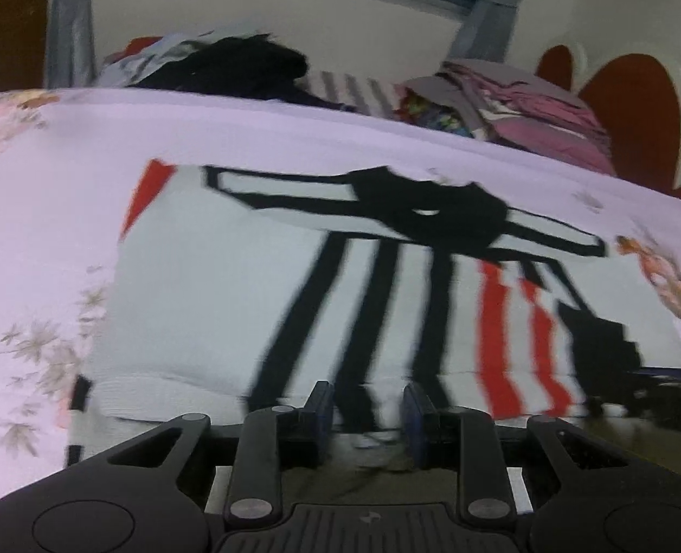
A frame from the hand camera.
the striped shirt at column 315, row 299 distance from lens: 23 centimeters.
